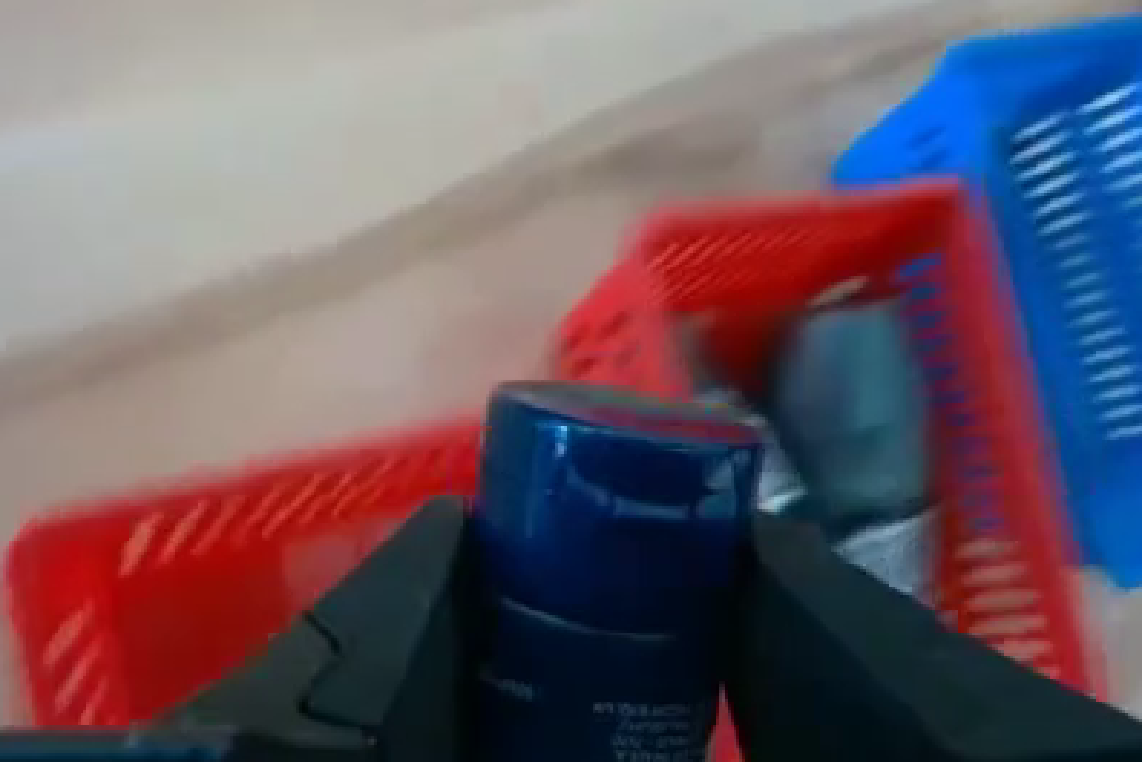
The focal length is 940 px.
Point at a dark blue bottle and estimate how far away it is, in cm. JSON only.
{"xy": [617, 470], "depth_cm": 8.2}
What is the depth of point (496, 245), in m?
0.264
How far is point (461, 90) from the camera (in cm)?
26.8
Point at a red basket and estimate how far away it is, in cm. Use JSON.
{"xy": [723, 265], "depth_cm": 23.1}
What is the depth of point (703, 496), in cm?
8.4
